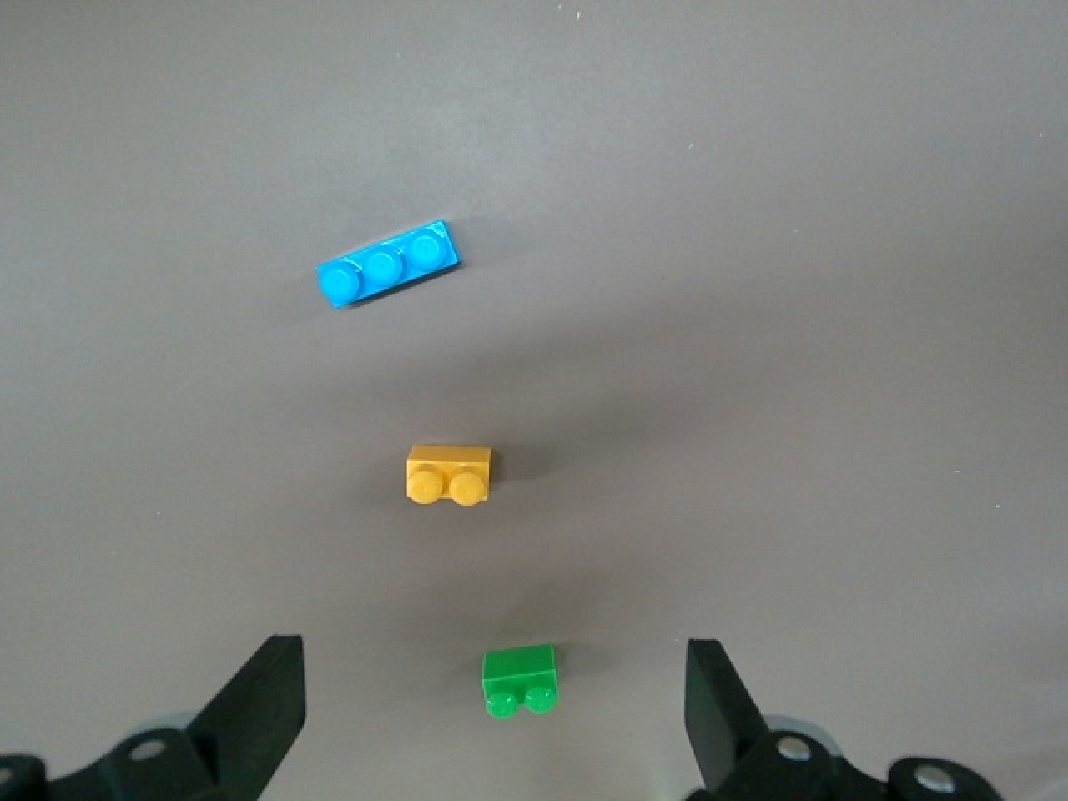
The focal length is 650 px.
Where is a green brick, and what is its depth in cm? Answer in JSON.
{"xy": [518, 675], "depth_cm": 54.2}
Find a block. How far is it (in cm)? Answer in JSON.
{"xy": [387, 266], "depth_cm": 43.7}
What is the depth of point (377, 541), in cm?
54.4
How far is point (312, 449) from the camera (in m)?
0.520
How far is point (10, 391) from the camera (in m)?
0.494
